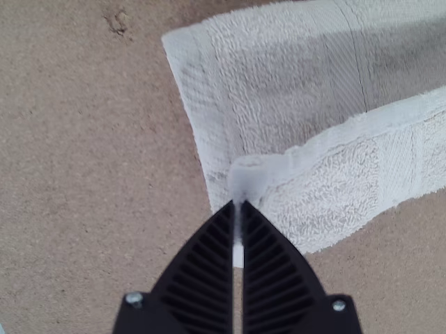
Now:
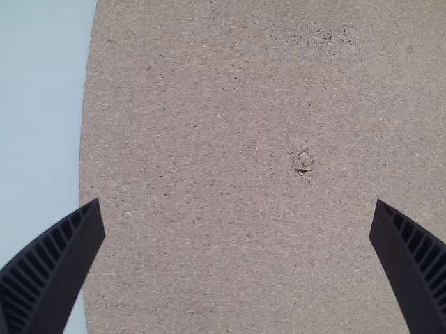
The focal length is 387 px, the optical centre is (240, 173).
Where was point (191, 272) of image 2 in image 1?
[38, 166]
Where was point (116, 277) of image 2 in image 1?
out of view
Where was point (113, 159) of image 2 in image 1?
out of view
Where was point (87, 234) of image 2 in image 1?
on the gripper
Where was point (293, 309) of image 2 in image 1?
[149, 191]
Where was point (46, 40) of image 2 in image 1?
out of view
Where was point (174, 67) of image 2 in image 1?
out of view
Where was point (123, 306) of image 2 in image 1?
out of view
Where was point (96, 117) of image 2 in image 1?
out of view
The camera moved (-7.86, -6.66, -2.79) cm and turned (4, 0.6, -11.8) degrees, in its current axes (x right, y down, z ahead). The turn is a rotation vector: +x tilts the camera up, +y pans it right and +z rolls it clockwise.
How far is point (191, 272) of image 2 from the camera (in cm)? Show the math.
In image 1: (38, 166)
Lens distortion: too large to triangulate
Depth ≈ 20.1 cm
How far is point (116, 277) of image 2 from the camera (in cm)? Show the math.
In image 1: out of view, so can't triangulate
Depth ≈ 19.7 cm
